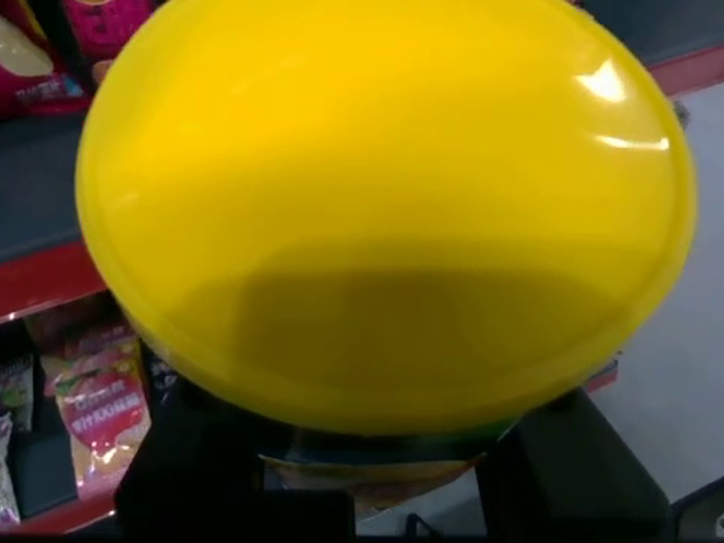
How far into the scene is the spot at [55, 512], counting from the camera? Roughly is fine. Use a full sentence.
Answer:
The spot at [55, 512] sits 58 cm from the camera.
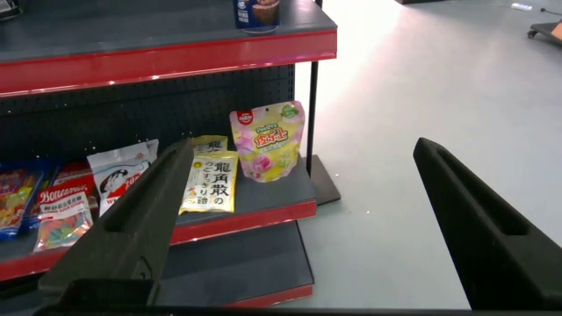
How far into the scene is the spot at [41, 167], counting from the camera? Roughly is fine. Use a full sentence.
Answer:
The spot at [41, 167] sits 75 cm from the camera.
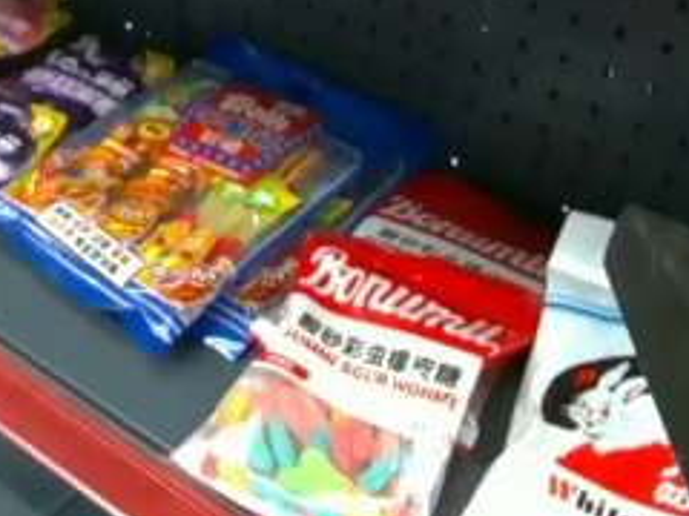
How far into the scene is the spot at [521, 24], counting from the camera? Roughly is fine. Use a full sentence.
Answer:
The spot at [521, 24] sits 57 cm from the camera.
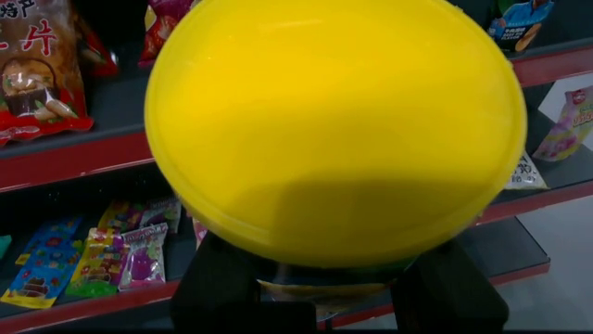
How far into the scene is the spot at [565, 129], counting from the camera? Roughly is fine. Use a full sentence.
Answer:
The spot at [565, 129] sits 74 cm from the camera.
